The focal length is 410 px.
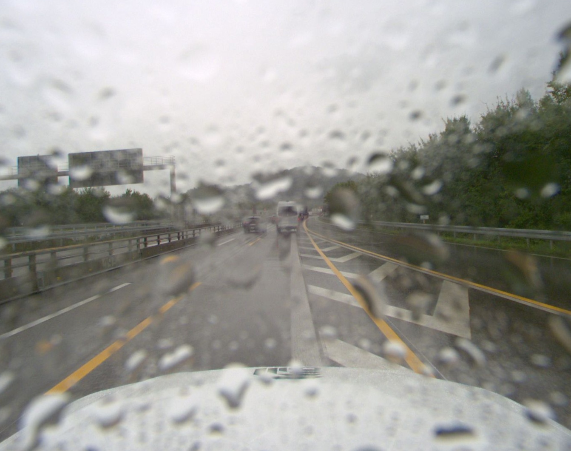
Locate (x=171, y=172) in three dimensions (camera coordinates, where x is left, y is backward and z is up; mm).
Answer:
(13528, -48585, 6263)

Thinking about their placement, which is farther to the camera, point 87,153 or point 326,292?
point 87,153

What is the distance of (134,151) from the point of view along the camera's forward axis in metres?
49.7

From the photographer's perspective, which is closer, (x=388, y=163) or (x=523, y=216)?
(x=523, y=216)

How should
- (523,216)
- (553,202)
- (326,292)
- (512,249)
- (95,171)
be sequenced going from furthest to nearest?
(95,171) > (523,216) > (553,202) > (512,249) > (326,292)

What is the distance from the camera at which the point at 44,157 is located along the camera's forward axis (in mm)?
50047

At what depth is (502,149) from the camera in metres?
23.7

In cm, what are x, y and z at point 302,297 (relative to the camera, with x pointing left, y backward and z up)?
(-29, -754, -128)

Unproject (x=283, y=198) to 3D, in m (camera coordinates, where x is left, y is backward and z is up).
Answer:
(0.21, -33.34, 2.16)

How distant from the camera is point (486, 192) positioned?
2499cm

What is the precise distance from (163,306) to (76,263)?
4.63 m

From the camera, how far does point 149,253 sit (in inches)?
605

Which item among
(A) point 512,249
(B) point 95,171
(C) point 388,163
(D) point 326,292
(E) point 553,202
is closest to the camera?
(D) point 326,292

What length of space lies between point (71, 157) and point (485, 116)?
151 ft

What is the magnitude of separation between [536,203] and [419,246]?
23.0ft

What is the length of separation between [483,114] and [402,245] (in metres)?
9.78

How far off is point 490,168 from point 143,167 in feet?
123

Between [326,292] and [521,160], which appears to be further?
[521,160]

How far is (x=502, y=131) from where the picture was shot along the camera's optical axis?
22.8m

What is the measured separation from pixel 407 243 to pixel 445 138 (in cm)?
818

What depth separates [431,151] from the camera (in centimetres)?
3012

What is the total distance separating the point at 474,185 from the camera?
1093 inches

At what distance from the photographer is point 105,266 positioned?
38.5 ft
